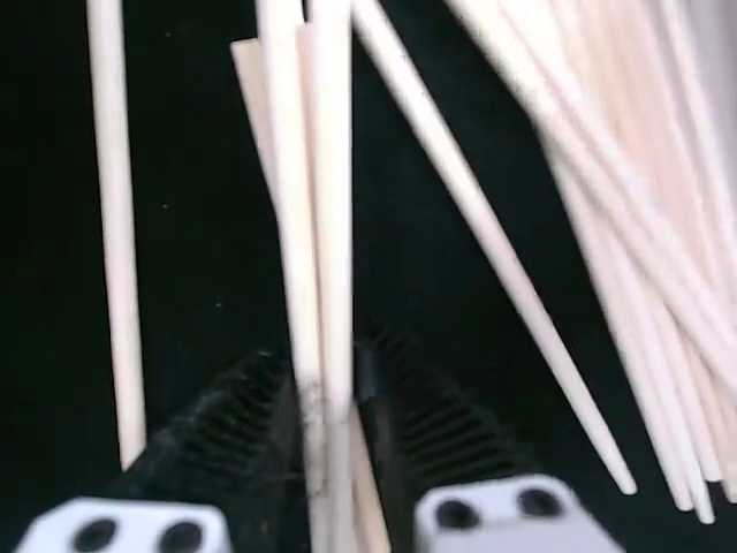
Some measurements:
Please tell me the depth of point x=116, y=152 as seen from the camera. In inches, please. The depth is 4.5 in.
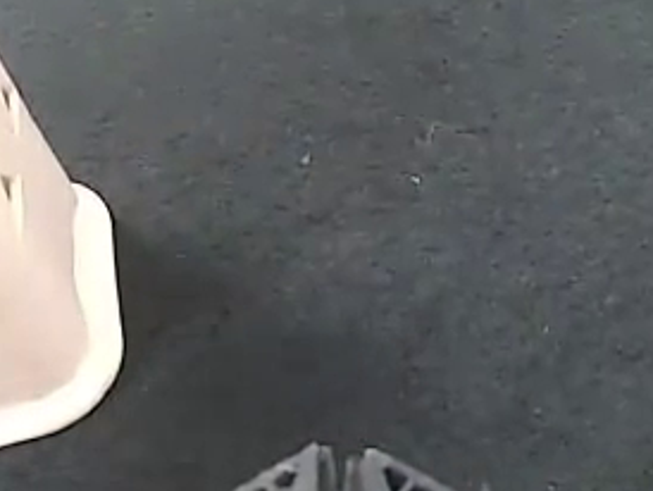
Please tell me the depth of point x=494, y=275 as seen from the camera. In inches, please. The depth is 8.8 in.
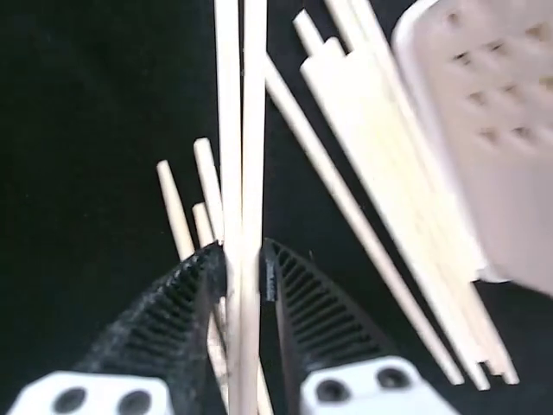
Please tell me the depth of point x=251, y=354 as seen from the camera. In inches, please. The depth is 5.3 in.
